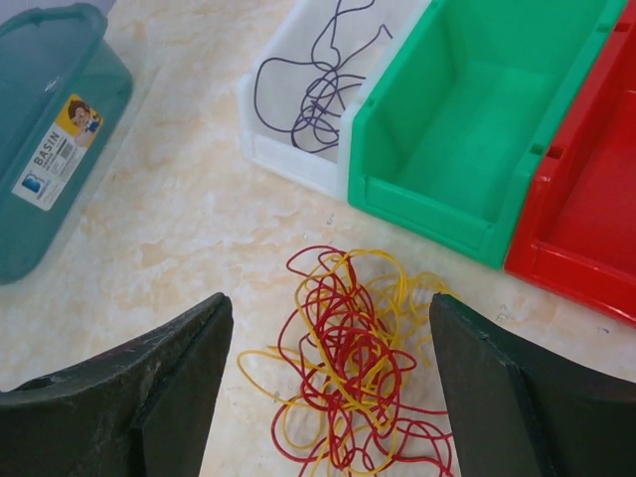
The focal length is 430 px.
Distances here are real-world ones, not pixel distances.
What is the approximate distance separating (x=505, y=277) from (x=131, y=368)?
257mm

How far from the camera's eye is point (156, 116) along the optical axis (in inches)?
20.54

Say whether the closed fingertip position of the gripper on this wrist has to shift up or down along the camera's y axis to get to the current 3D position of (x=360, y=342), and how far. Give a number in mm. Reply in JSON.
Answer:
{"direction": "down", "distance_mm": 44}

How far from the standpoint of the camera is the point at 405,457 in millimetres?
266

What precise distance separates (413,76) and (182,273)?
0.869 feet

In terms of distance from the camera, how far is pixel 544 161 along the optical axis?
22.1 centimetres

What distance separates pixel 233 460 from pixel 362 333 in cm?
14.8

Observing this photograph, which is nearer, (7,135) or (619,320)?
(619,320)

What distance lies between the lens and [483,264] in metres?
0.268

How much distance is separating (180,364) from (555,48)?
32.9cm

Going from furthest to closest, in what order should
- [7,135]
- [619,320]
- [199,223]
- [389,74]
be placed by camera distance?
1. [7,135]
2. [199,223]
3. [389,74]
4. [619,320]

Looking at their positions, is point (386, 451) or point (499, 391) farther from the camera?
point (386, 451)

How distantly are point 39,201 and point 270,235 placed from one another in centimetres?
27.5

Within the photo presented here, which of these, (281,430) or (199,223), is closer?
(281,430)

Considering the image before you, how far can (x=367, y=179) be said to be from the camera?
303 mm

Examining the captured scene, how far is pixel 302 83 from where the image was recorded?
15.01 inches

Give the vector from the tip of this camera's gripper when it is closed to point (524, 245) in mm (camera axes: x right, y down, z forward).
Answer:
(114, -17, 91)

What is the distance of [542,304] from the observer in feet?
0.875

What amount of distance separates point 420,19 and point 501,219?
15.7 cm

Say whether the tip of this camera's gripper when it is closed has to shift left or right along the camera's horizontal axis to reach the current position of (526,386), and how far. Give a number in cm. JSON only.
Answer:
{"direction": "right", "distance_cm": 3.2}

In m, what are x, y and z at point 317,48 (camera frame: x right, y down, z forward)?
(0.000, -0.168, 0.380)

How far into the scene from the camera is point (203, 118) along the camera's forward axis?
0.483 m

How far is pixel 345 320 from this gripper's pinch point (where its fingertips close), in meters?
0.153

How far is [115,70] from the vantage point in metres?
0.535

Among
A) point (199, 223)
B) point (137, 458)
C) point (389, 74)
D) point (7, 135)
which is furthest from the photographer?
point (7, 135)

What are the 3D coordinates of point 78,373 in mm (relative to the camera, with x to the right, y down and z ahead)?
(-45, 25, 83)

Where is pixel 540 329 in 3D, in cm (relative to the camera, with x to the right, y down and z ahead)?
(14.0, 5.7, 26.1)
